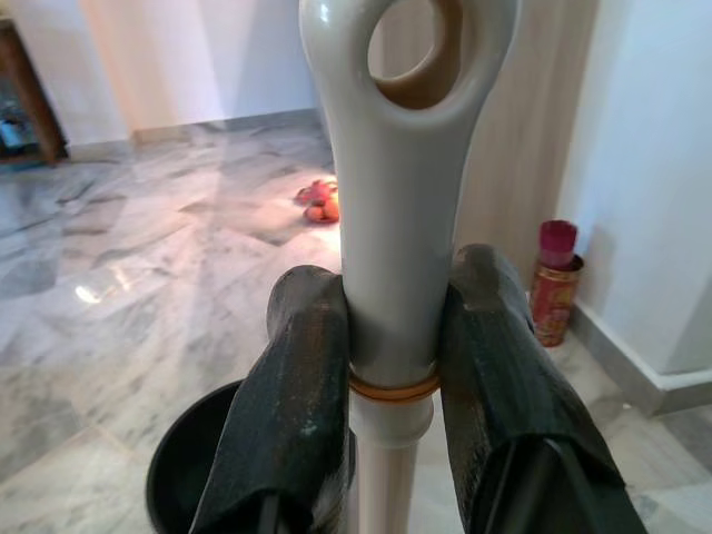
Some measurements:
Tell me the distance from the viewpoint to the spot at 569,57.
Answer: 36.6 inches
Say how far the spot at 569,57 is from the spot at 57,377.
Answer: 55.6 inches
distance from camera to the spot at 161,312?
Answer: 52.9 inches
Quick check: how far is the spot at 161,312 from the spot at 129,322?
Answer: 3.6 inches
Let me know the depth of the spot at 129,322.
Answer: 51.8 inches
